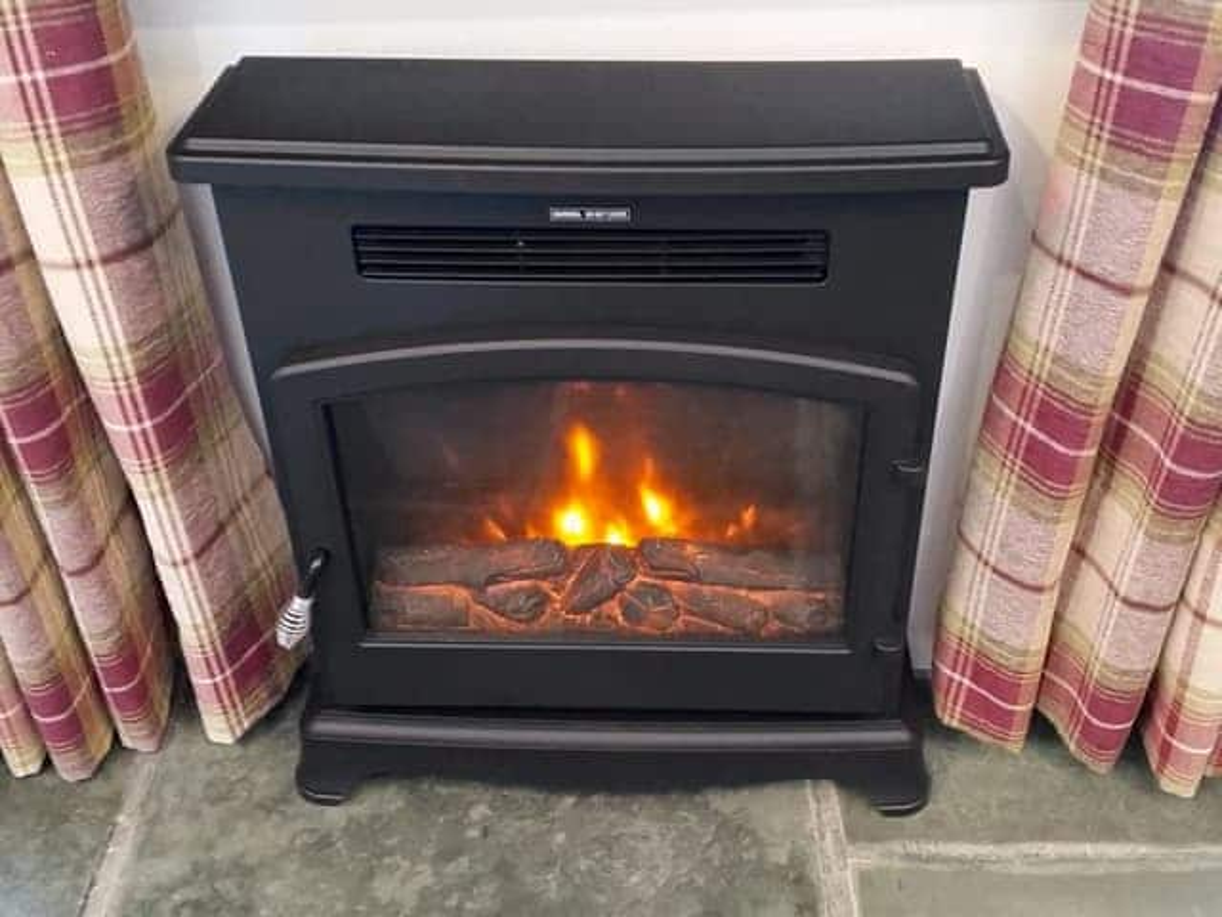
Looking at this photo, what's the depth of the stove base? Give it in feet. Digits only.
=> 6.0
The stove door frame — depth? Give it in feet. Digits only.
=> 5.8
I want to know how far the glass panel is from the camera. Give it in feet. Digits only.
=> 5.8
Looking at this photo, what's the depth of point [168, 88]? Give it in feet. Digits only.
=> 5.5
